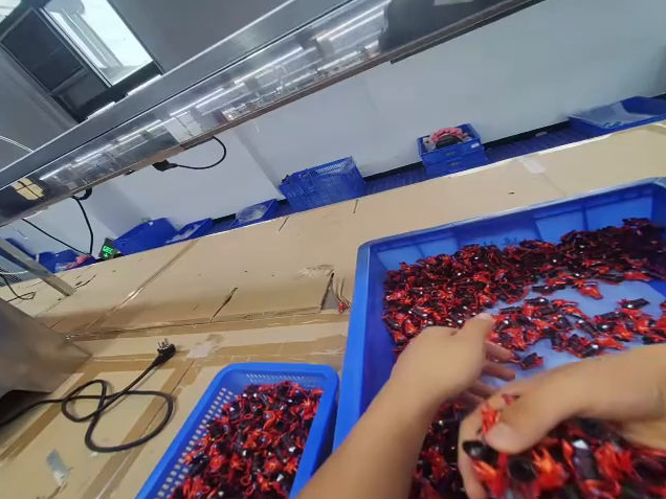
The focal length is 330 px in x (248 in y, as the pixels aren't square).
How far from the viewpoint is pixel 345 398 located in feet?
1.113

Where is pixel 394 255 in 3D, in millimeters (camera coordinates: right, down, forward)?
(108, 14, 594)

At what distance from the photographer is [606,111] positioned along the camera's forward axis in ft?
9.192

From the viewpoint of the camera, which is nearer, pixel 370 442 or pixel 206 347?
pixel 370 442

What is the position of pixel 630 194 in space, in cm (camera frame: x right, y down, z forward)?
(40.8, -10.2, 47.8)

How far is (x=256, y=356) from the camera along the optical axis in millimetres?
599

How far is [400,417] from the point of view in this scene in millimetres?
238

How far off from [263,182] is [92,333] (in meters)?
2.756

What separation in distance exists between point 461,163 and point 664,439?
98.79 inches

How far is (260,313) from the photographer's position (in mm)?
704

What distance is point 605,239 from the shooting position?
500 millimetres

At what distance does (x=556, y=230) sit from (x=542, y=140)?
312.4 cm

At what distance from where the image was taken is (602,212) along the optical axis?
0.497 meters

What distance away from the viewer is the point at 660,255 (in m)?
0.464

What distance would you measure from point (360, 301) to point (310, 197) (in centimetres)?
265.6

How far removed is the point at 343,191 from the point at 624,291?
8.158 feet

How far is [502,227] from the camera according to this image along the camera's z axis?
1.764 ft

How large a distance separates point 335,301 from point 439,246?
0.241 m

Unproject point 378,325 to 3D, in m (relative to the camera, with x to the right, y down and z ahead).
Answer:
(0.060, 0.138, 0.460)
